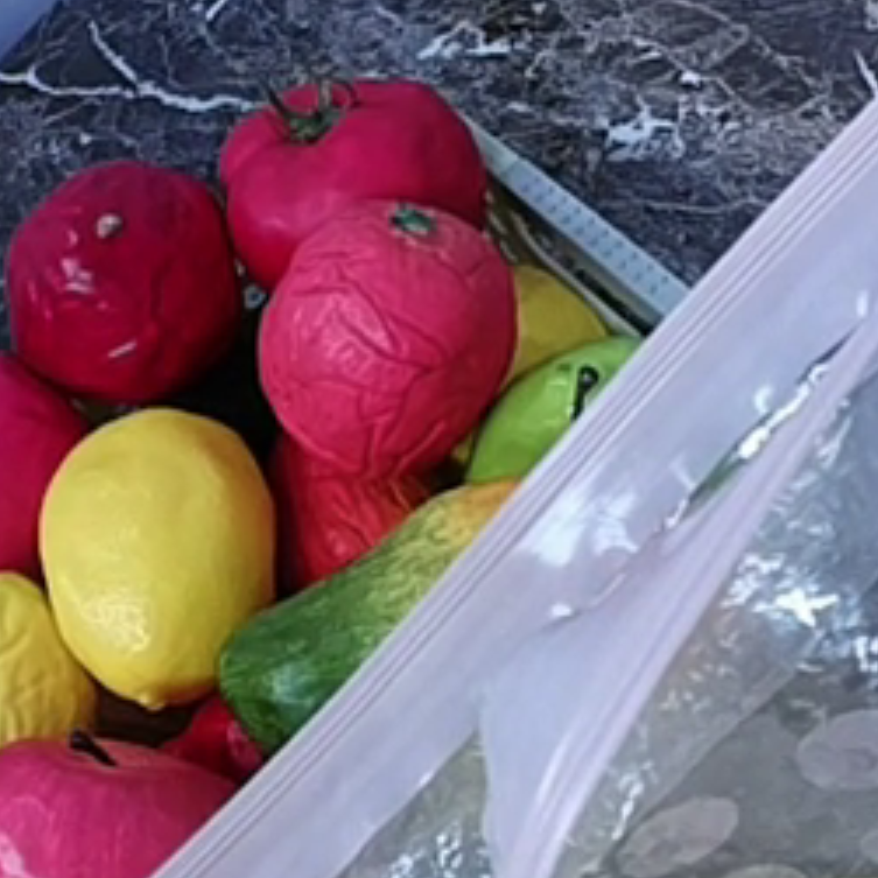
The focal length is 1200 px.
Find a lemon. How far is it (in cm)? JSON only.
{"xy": [159, 505], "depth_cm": 29.1}
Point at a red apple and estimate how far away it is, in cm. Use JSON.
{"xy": [57, 830], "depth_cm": 22.4}
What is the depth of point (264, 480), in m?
0.314
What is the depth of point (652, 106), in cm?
47.0
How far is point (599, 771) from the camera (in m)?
0.080
